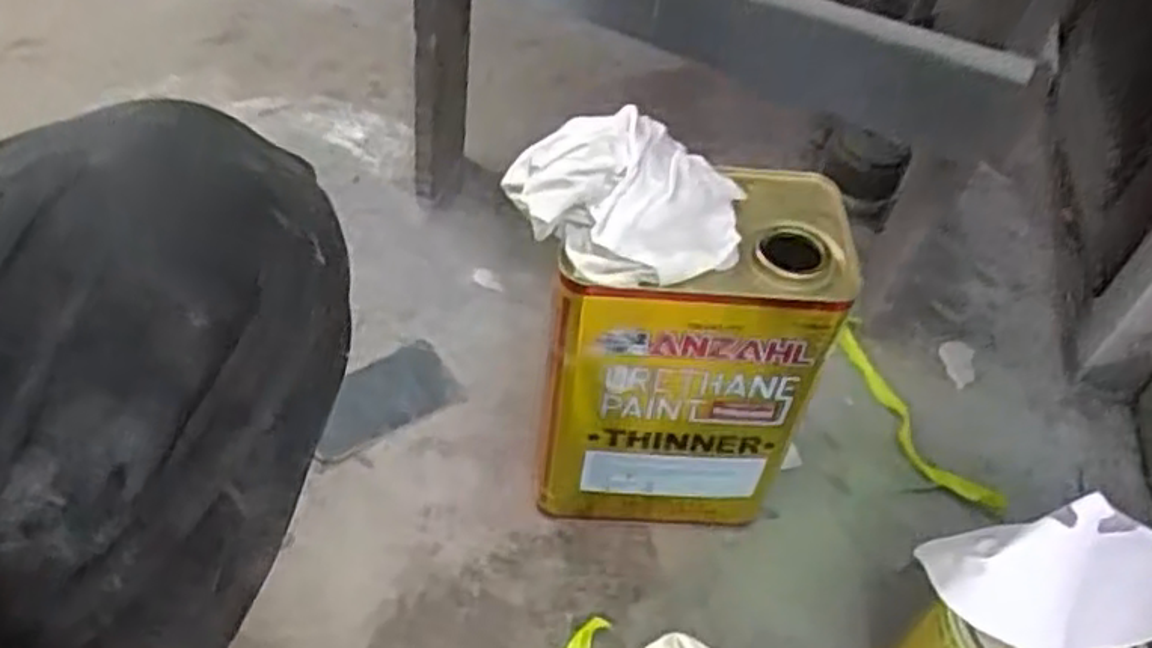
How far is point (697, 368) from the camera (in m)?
0.604
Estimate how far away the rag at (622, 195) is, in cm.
55.1
